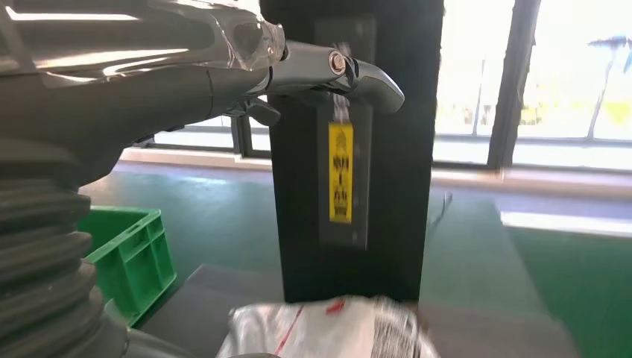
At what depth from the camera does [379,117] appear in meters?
0.28
